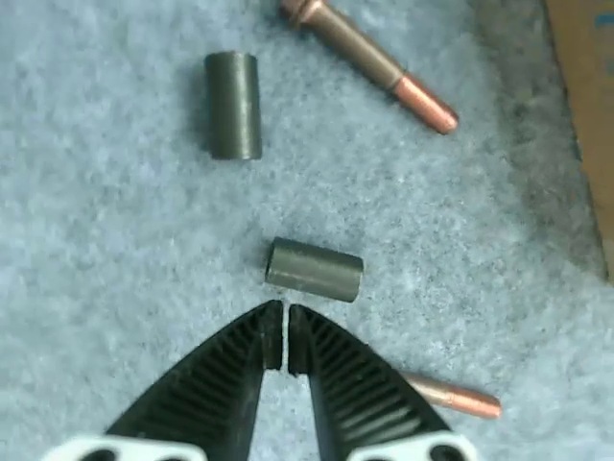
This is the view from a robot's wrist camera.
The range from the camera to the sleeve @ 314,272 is 15.3 cm.
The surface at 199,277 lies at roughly 16.4 cm from the camera.
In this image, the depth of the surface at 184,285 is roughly 16.4 cm.
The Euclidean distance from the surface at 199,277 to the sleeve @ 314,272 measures 4.5 cm.
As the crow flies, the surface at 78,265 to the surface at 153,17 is 9.1 cm.
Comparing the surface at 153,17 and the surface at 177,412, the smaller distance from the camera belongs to the surface at 177,412.
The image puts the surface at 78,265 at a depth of 15.9 cm.
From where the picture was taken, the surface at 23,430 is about 16.7 cm away.
